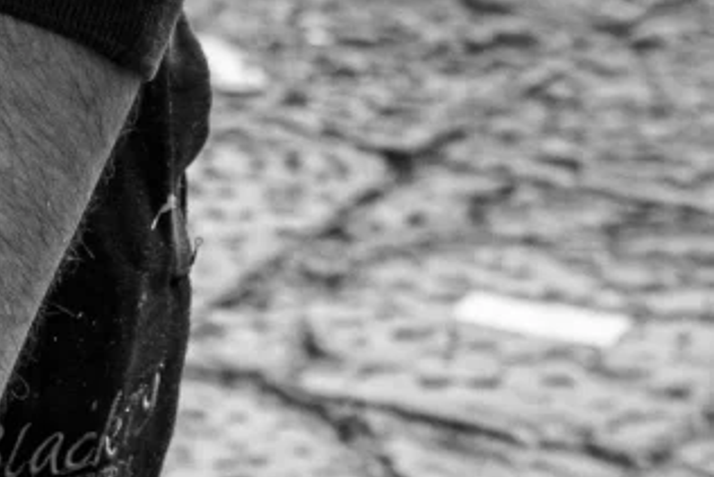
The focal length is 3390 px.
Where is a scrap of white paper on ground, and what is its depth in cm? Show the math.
Location: (543, 319)
Endpoints: (457, 306), (627, 331)
Apparent span = sqrt((627 - 457)^2 + (331 - 306)^2) = 172 px
Actual span: about 16.0 cm
Distance from the camera = focal length * actual span / apparent span = 3390 * 16.0 / 172 = 315.3 cm
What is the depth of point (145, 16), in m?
1.54
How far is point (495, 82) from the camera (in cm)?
377.3
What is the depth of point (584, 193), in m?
3.47
